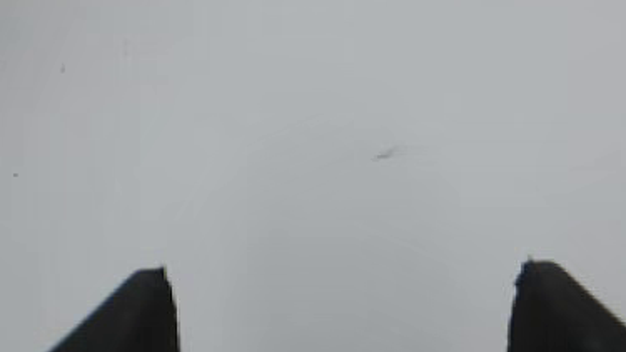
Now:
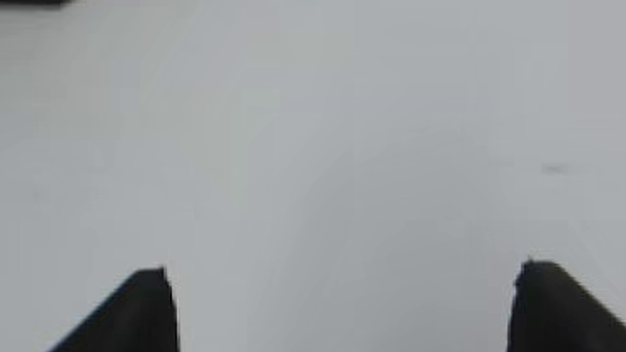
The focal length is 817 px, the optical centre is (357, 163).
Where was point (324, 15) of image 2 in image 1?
[146, 70]
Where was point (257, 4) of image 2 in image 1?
[78, 72]
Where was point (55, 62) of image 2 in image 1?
out of view
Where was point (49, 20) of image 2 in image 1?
out of view
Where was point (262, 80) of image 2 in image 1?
[95, 143]
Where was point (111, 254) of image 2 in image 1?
out of view
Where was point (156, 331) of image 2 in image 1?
on the gripper
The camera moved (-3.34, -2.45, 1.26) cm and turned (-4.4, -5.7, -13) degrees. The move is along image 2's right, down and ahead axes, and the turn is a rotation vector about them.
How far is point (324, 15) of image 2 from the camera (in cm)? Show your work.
Match in image 1: (146, 70)
Lens distortion: small
Without the rotation = (146, 70) rotated by (4.4, 5.7, 13) degrees = (261, -27)
Disparity in x = 261 − 324 = -63 px
Pixels from centre = 261 − 357 = -96 px
Depth = (focal length × move right − pixels from centre × move ahead) ÷ disparity = (817 × (-3.34) − (-96) × 1.26) ÷ (-63) = (-2728.78 − (-120.96)) ÷ (-63) = -2607.82 ÷ (-63) = 41.4 cm
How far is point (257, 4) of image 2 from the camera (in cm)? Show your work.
Match in image 1: (78, 72)
Lens distortion: small
Without the rotation = (78, 72) rotated by (4.4, 5.7, 13) degrees = (196, -39)
Disparity in x = 196 − 257 = -61 px
Pixels from centre = 196 − 357 = -161 px
Depth = (focal length × move right − pixels from centre × move ahead) ÷ disparity = (817 × (-3.34) − (-161) × 1.26) ÷ (-61) = (-2728.78 − (-202.86)) ÷ (-61) = -2525.92 ÷ (-61) = 41.4 cm
